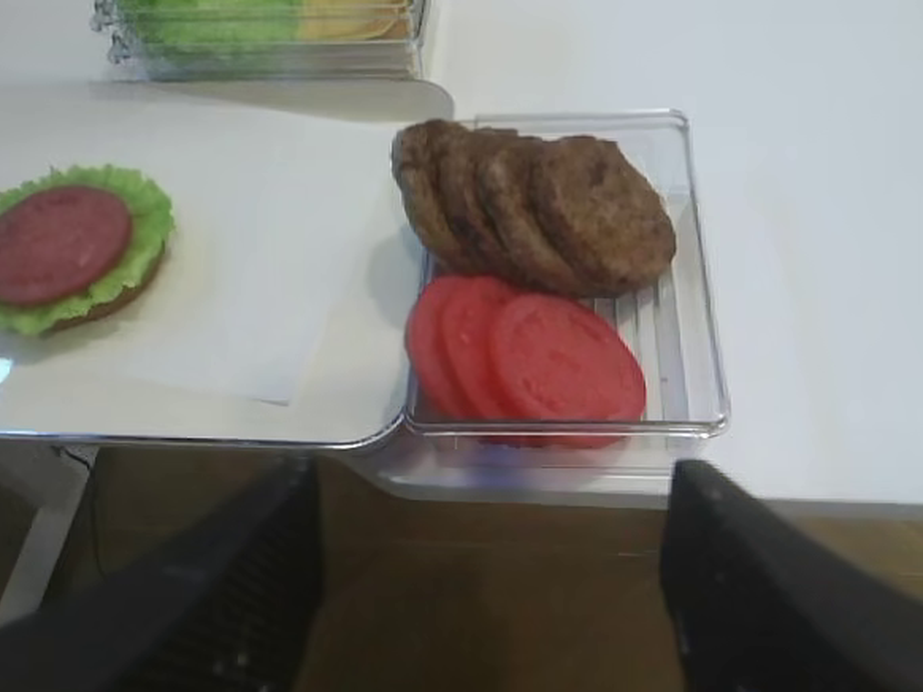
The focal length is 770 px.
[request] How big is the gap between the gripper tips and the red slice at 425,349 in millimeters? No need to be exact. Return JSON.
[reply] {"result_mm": 209}
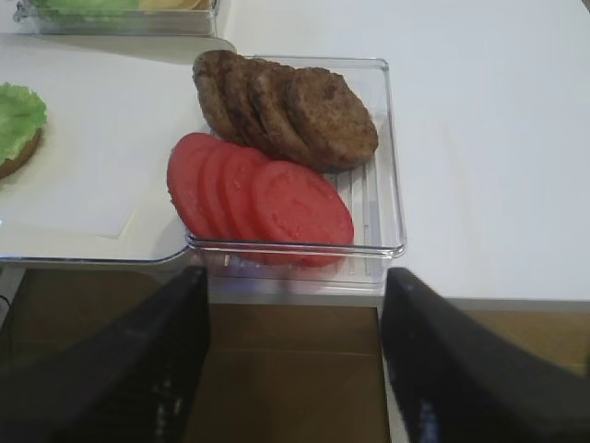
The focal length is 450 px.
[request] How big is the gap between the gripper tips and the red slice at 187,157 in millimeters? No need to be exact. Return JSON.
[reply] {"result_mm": 182}
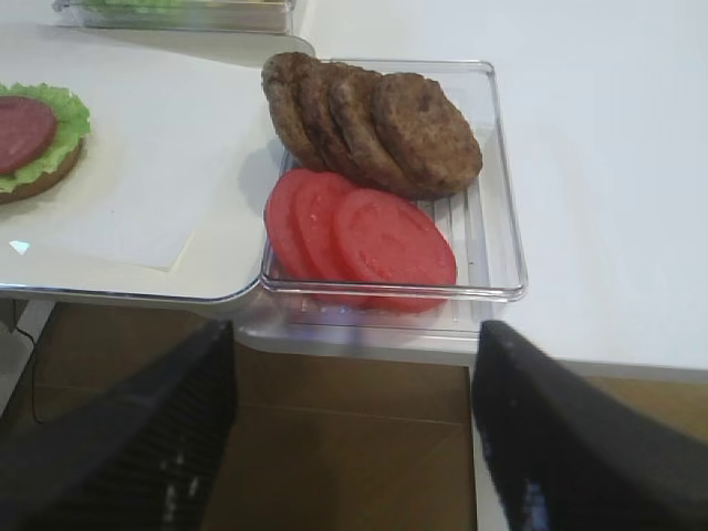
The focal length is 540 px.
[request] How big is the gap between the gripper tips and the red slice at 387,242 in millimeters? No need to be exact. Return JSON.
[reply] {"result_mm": 186}
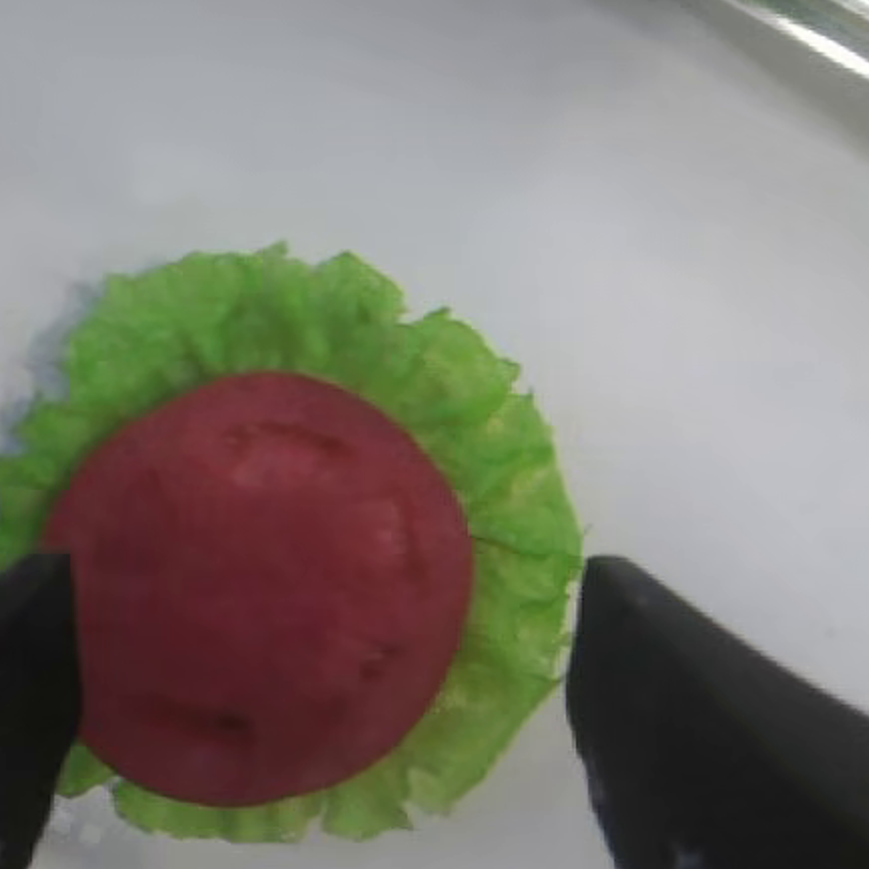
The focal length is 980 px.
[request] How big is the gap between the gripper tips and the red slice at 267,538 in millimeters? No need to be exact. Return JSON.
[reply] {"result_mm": 54}
